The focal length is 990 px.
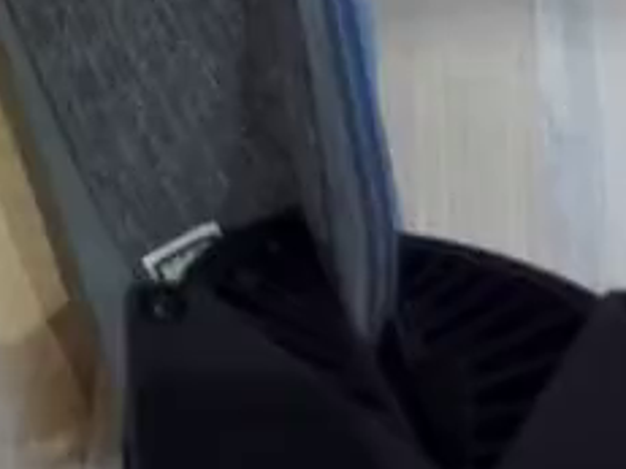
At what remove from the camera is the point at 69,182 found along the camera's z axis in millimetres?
209

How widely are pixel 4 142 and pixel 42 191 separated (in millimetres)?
18

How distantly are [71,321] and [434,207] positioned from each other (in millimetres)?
119

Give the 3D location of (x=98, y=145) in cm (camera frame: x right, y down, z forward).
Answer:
(-4.5, -1.9, 20.4)

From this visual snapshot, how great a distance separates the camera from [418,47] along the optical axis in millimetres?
325

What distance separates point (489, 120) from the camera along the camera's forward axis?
32.9 centimetres

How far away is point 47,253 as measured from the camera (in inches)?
9.82

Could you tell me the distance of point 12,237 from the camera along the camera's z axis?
246 mm

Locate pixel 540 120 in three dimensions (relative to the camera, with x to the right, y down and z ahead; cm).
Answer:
(7.1, -3.7, 33.9)

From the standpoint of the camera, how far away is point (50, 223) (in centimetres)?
24.6

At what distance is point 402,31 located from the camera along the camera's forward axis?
32.4 centimetres

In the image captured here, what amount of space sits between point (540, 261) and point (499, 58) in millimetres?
68

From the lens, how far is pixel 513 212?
0.324 metres

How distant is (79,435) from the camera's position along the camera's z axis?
9.51 inches

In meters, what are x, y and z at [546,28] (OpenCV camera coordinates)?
(0.076, -0.069, 0.351)
